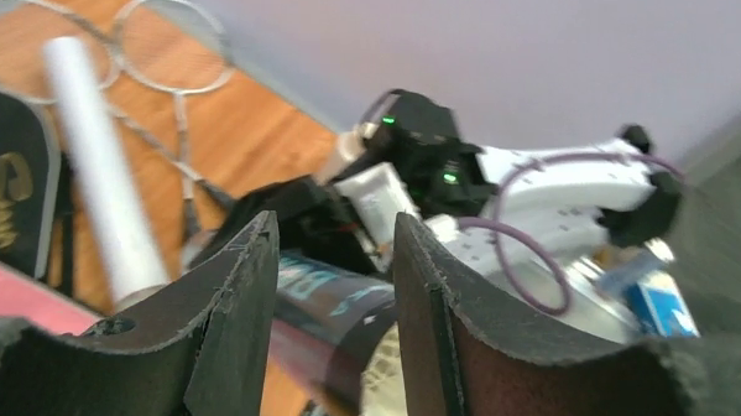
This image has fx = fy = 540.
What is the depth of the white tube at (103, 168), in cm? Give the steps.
True span: about 5.9 cm
Endpoints: (80, 177), (126, 161)
Span in pixels = sqrt((126 - 80)^2 + (177 - 161)^2) = 49 px
Depth = focal length * true span / span in pixels = 540 * 5.9 / 49 = 65.0 cm
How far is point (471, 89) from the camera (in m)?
0.88
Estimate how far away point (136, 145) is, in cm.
78.2
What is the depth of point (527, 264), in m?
0.67
